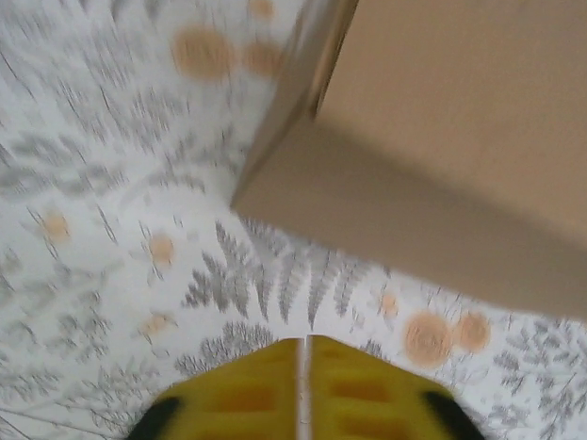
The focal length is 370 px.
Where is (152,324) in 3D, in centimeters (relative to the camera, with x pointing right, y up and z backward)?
(-8.2, -6.1, -21.3)

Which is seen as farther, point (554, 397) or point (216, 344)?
point (554, 397)

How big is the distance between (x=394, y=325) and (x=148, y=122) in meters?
0.212

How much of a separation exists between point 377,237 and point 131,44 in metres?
0.193

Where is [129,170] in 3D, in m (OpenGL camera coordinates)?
(-0.099, 0.030, -0.220)

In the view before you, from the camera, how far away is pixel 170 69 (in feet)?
0.772

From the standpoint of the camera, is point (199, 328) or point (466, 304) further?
point (466, 304)

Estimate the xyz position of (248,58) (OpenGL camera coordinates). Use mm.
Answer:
(-31, 111, -252)

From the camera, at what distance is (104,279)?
0.208 meters

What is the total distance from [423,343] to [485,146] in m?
0.202

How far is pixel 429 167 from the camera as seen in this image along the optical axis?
92 mm

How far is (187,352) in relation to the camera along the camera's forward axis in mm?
216

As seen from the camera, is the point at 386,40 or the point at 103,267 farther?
the point at 103,267

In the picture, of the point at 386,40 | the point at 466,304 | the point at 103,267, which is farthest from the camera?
the point at 466,304

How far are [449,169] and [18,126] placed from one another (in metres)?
0.229

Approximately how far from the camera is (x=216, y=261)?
0.747ft

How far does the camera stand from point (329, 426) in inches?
2.20

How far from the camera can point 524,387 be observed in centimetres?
28.2

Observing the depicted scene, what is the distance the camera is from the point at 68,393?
196 millimetres

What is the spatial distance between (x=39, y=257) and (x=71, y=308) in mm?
33

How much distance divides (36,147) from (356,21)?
0.665 feet

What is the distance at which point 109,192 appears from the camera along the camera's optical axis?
0.215 meters

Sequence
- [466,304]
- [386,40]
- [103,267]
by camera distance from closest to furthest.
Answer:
[386,40] < [103,267] < [466,304]
